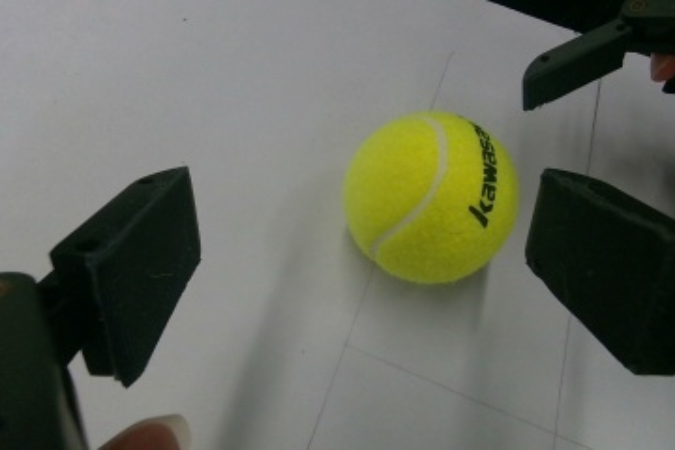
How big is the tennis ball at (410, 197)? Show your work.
Physical size ≈ 6.1 cm
Endpoints: (344, 197), (516, 197)
Size in pixels = 516 - 344 = 172 px
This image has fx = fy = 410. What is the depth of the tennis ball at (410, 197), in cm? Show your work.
Depth = focal length · physical size / size in pixels = 410 · 6.1 / 172 = 14.5 cm
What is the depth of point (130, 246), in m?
0.074
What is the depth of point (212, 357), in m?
0.158
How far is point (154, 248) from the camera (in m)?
0.082
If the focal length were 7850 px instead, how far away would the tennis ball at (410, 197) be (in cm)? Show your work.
Depth = focal length · physical size / size in pixels = 7850 · 6.1 / 172 = 278.4 cm
